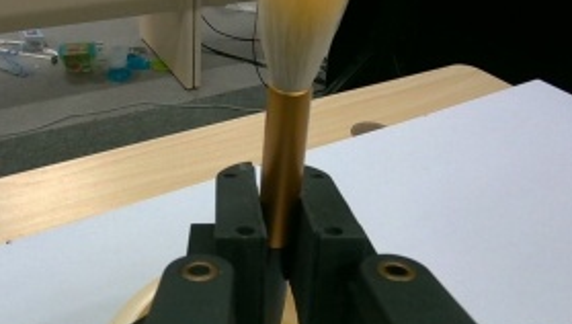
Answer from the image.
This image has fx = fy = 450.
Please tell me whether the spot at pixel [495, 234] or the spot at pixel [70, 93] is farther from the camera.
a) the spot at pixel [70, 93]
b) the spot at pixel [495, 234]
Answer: a
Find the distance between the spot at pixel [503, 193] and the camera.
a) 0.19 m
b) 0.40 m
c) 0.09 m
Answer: b
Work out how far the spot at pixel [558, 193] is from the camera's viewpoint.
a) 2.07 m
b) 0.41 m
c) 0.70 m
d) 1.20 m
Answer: b
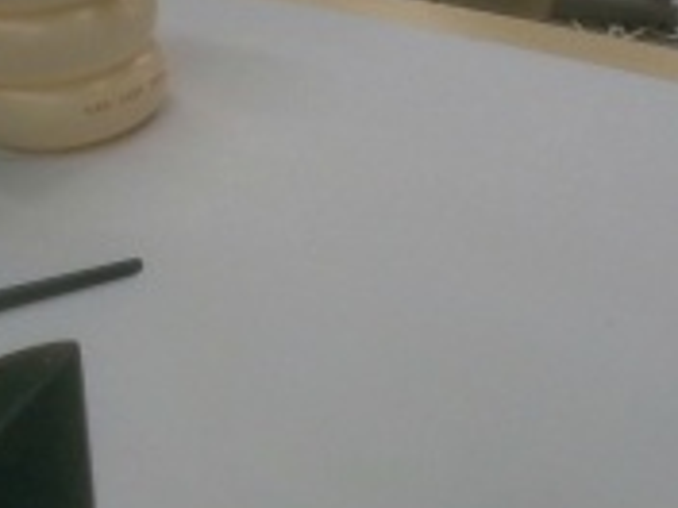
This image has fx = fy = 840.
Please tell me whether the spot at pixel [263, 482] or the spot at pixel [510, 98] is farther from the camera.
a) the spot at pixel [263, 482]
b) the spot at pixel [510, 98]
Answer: b
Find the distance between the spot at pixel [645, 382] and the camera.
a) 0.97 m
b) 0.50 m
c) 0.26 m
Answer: c
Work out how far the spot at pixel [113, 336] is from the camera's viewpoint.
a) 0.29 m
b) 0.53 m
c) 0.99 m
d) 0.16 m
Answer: a
